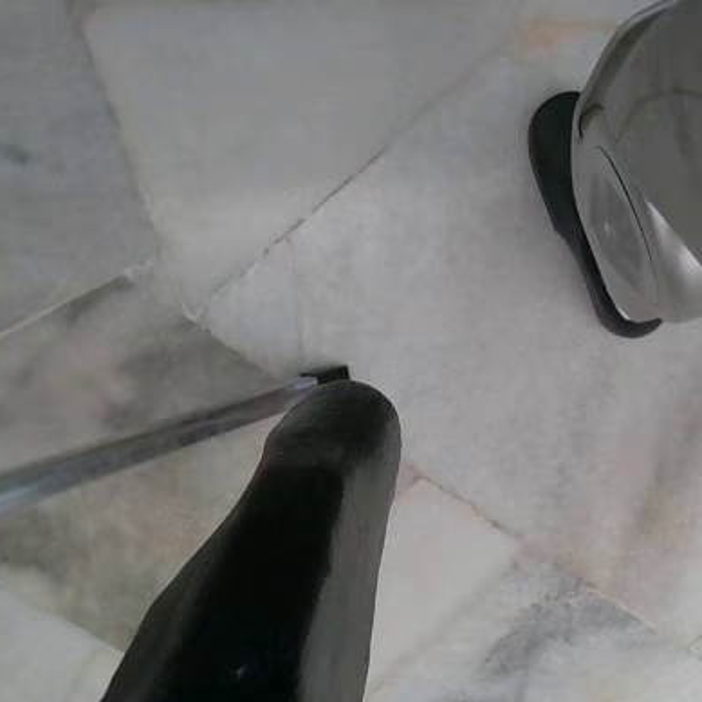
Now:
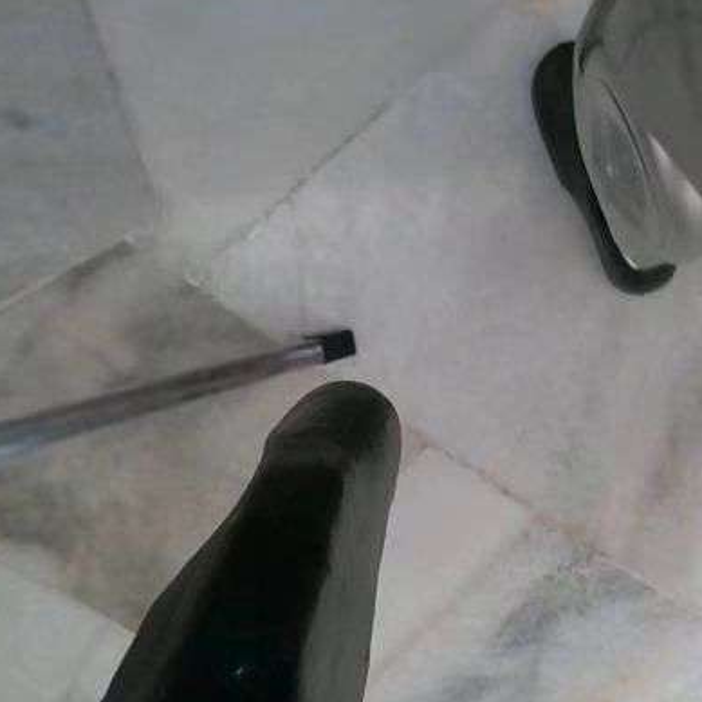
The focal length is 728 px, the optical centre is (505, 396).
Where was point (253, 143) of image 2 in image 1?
[252, 182]
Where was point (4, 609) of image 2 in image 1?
out of view
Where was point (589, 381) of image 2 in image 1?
[579, 419]
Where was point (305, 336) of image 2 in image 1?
[302, 372]
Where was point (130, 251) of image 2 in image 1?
[129, 286]
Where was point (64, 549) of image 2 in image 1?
[59, 574]
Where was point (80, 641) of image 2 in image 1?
[74, 663]
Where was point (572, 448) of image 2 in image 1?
[562, 483]
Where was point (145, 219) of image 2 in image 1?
[143, 254]
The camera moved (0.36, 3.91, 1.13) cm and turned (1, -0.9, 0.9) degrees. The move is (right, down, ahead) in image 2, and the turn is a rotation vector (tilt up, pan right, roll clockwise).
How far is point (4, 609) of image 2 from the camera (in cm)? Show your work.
Match in image 1: out of view, so can't triangulate
Depth ≈ 60.8 cm
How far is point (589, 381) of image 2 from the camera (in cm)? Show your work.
Match in image 1: (579, 419)
Lens distortion: small
Corrected for the turn = (579, 419) rotated by (-1, 0.9, -0.9) degrees = (591, 431)
Shift in y = 431 − 381 = 50 px
Pixels from centre = 431 − 396 = 35 px
Depth = (focal length × move down − pixels from centre × move ahead) / shift = (728 × 3.91 − 35 × 1.13) / 50 = (2846.48 − 39.55) / 50 = 2806.93 / 50 = 56.1 cm
